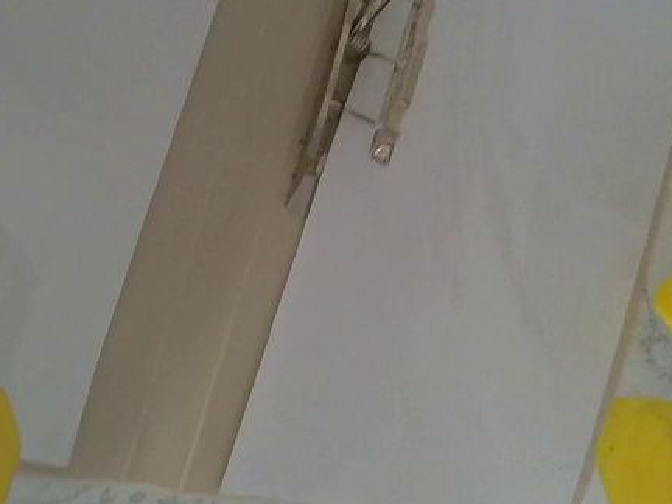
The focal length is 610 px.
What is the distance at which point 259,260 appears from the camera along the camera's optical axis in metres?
0.22

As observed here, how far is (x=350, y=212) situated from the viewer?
0.781 ft

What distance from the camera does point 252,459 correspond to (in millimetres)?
226

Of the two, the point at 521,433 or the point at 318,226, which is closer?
the point at 318,226

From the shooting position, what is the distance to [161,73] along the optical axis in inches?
7.58

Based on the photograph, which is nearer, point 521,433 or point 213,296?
point 213,296

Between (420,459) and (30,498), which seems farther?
(420,459)

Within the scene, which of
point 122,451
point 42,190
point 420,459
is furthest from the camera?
point 420,459

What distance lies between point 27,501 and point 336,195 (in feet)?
0.48

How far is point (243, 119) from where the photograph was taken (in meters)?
0.21

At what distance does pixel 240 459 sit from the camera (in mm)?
223

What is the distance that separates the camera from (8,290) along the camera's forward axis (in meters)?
0.17

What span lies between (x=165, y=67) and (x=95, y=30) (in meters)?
0.02

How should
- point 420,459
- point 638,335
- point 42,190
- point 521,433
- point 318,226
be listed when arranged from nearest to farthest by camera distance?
point 42,190 < point 318,226 < point 420,459 < point 521,433 < point 638,335

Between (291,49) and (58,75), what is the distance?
3.19 inches

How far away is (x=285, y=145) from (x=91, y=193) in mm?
70

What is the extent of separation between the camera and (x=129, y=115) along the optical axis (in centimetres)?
18.9

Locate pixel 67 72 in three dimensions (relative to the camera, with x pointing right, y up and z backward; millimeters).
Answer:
(-81, 54, -177)

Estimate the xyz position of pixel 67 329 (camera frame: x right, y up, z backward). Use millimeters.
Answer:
(-83, -24, -185)

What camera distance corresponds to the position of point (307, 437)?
238 millimetres

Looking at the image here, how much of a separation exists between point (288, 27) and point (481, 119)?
0.333 ft

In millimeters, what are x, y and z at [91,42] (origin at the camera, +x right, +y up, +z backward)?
(-75, 64, -180)

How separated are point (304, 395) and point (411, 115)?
12.0cm
